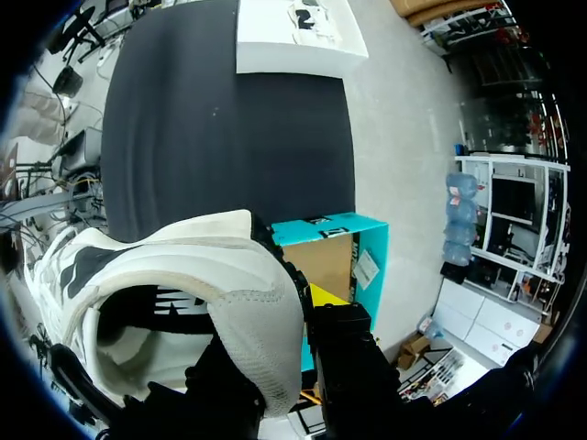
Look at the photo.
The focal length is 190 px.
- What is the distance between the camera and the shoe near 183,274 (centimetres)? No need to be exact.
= 6
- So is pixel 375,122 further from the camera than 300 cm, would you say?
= no
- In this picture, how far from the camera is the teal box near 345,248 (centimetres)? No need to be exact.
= 55
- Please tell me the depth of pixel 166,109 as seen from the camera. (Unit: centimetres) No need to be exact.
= 35
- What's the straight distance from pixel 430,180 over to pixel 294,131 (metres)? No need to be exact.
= 1.91
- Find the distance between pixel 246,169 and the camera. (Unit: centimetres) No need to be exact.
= 44
